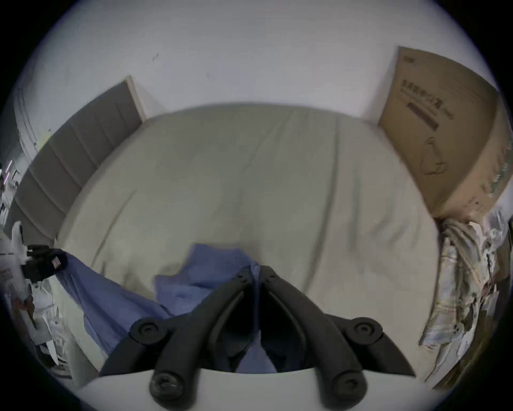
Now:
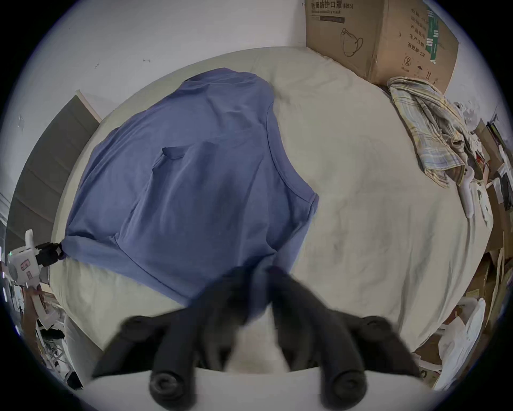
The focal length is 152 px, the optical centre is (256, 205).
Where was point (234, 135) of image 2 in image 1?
hidden
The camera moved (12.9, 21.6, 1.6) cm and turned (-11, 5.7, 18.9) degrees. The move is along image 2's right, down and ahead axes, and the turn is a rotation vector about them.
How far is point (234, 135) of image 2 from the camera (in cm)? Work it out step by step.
In image 1: hidden, so can't triangulate
Depth by eye ≈ 19.8 cm
